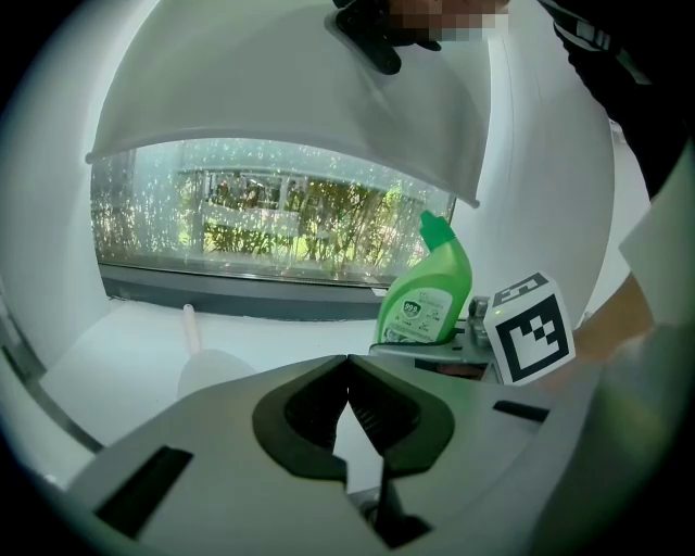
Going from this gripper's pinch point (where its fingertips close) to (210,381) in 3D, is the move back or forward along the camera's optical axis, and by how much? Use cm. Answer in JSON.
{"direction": "forward", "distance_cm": 5.5}

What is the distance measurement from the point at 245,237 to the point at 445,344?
418 mm

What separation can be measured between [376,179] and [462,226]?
0.814 ft

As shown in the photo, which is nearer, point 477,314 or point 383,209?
point 477,314

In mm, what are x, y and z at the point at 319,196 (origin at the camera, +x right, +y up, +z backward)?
(-61, 182, -342)

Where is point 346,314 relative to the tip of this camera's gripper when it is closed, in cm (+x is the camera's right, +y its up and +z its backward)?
(-0.9, -2.3, -22.0)

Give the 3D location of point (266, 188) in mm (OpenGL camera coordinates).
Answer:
(-176, 194, -311)

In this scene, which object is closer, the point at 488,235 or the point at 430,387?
the point at 430,387

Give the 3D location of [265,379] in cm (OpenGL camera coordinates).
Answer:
(-4.0, -5.1, -6.9)

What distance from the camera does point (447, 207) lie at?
38.7cm

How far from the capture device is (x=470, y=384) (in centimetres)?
5.8

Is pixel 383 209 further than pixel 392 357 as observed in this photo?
Yes

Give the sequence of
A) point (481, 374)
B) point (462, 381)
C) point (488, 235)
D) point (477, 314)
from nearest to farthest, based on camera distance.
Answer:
point (462, 381) < point (481, 374) < point (477, 314) < point (488, 235)

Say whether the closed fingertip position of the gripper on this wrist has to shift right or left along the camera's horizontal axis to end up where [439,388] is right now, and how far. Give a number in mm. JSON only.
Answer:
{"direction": "right", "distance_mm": 34}

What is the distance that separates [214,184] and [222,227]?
0.335ft

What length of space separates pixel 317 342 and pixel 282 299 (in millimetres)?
102

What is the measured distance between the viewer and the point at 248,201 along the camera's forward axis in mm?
312

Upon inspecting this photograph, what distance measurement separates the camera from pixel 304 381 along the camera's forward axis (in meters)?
0.070

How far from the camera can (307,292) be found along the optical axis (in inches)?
12.98

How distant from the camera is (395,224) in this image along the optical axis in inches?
15.92

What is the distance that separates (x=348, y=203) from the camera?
362 millimetres

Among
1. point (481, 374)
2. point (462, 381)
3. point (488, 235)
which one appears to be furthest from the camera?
point (488, 235)

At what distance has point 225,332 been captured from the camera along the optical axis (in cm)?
24.3

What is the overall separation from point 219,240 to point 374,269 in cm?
39.7

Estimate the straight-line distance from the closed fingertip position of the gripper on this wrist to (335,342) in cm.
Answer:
18.7

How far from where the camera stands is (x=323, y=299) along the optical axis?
0.318 m

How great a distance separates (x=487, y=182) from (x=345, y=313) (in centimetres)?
44.3
